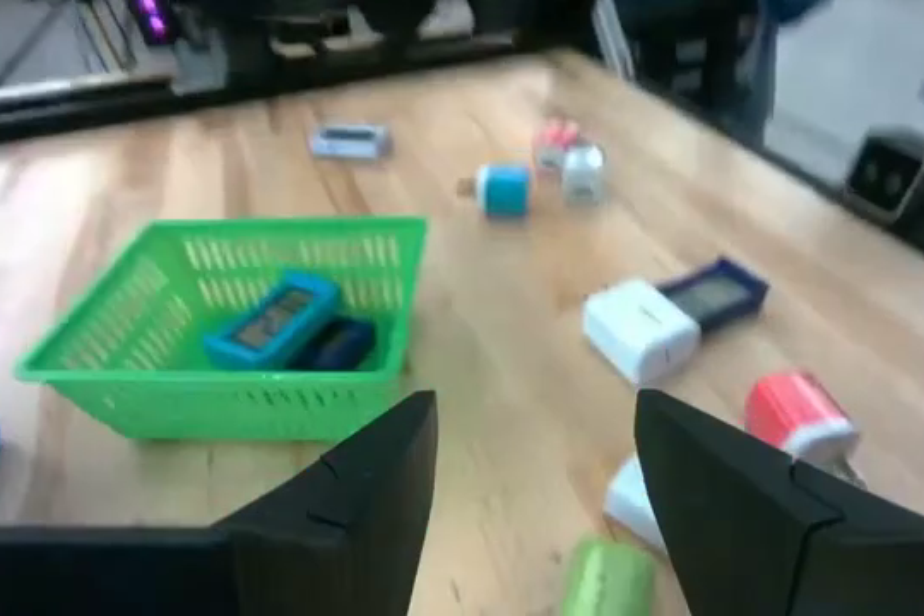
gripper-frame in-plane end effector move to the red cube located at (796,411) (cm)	11 to the right, 6 down
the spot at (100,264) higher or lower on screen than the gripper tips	higher
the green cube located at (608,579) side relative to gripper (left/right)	right
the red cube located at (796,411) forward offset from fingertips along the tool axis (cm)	10
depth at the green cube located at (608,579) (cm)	17
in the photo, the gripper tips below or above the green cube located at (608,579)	above
